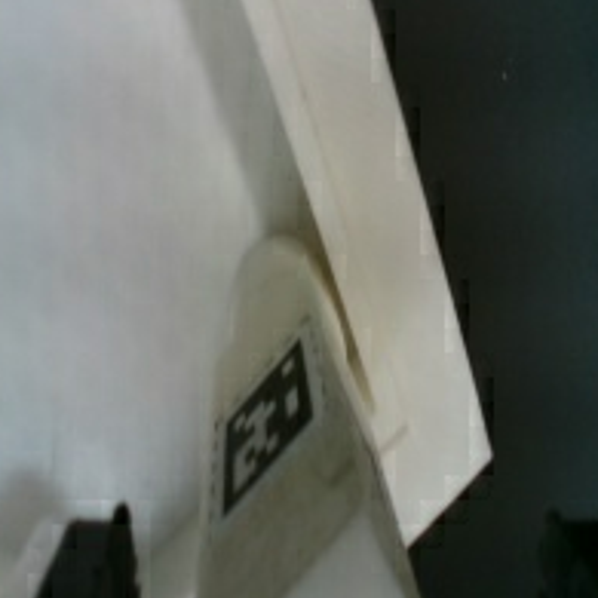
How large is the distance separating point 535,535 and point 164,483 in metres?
0.141

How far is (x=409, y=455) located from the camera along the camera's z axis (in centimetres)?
14.5

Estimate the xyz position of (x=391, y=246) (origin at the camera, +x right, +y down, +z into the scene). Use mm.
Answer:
(25, -8, 132)

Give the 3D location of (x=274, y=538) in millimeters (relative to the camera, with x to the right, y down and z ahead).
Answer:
(-4, 22, 81)

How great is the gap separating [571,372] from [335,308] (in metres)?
0.098

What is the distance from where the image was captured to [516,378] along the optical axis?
0.579ft

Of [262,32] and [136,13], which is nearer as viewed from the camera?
[262,32]

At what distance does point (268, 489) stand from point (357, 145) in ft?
0.195

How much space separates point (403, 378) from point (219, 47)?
3.03 inches

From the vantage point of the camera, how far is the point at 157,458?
0.540 feet

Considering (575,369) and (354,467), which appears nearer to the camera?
(354,467)

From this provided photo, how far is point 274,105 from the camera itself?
14.8cm

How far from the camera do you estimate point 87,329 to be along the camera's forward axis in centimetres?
15.4

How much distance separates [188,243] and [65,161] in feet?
0.123

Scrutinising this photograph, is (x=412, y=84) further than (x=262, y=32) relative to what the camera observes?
Yes

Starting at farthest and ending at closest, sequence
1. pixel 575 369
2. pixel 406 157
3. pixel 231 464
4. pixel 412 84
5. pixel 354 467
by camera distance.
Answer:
pixel 575 369
pixel 412 84
pixel 406 157
pixel 231 464
pixel 354 467

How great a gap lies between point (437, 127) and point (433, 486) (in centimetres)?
6.4

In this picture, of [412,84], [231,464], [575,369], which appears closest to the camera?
[231,464]

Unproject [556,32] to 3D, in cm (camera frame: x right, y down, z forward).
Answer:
(8.3, -4.8, 15.6)

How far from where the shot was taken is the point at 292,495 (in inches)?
3.29

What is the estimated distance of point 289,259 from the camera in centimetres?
14.3

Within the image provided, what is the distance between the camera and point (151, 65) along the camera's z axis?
0.143 m

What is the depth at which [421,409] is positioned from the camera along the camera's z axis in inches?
5.60
